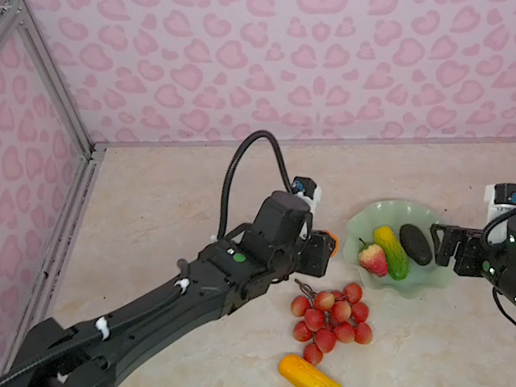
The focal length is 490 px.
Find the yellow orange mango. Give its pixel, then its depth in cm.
(310, 378), 82.9 cm
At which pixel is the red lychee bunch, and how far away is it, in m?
(326, 319), 0.896 m
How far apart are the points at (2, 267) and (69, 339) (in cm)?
61.7
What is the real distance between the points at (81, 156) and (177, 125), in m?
0.27
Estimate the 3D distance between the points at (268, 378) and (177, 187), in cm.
49.6
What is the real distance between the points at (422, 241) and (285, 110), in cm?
45.7
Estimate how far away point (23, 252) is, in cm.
102.0
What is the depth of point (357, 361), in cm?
88.4
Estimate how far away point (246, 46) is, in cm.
106.5
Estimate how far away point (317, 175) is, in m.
1.17
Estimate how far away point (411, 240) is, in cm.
99.6
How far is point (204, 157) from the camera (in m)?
1.21
